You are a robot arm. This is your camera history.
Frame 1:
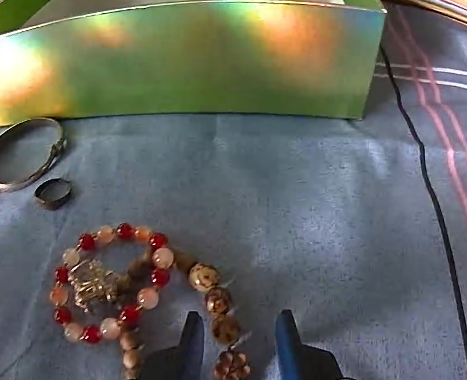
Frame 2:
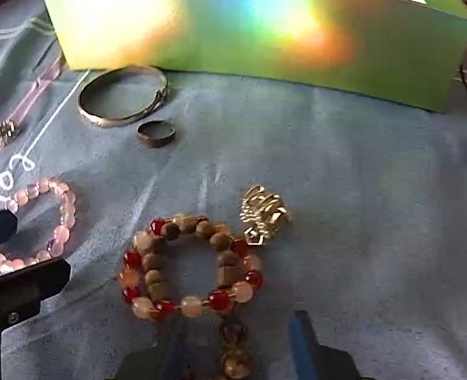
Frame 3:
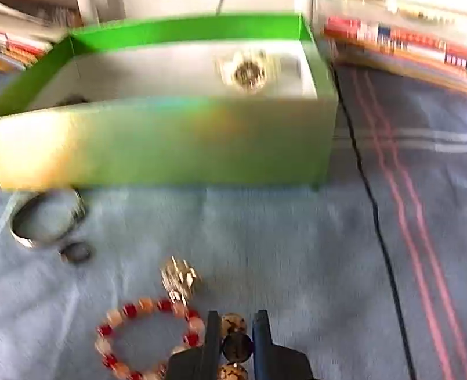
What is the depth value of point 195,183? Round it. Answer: 26 cm
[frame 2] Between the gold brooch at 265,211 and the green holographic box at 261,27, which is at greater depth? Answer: The green holographic box
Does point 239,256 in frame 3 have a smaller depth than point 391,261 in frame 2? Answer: Nope
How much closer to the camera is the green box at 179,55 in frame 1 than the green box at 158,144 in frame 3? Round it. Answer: 6 cm
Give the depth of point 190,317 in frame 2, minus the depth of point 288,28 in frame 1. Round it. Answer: -3 cm
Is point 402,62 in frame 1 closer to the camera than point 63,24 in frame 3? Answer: Yep
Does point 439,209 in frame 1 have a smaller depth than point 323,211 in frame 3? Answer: Yep
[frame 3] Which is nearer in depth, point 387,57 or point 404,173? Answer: Point 404,173
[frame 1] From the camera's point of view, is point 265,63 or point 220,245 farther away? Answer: Point 265,63
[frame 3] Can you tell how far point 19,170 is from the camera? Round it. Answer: 26 cm
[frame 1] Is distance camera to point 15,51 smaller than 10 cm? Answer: Nope
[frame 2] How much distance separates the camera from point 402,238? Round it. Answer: 15 cm
